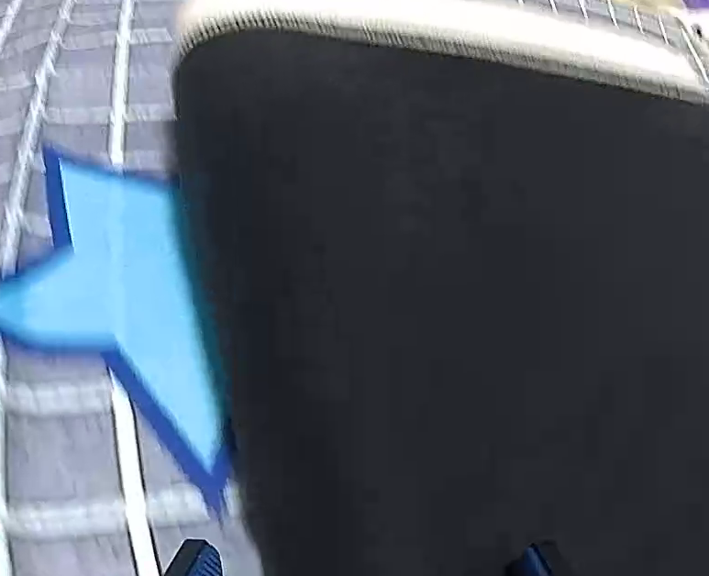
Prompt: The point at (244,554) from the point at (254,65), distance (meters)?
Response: I'd say 0.159 m.

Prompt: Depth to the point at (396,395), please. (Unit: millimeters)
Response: It's roughly 134 mm from the lens.

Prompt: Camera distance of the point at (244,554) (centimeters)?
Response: 13.8 cm from the camera.

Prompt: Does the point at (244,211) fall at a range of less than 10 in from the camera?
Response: yes

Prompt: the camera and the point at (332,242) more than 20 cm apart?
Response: no

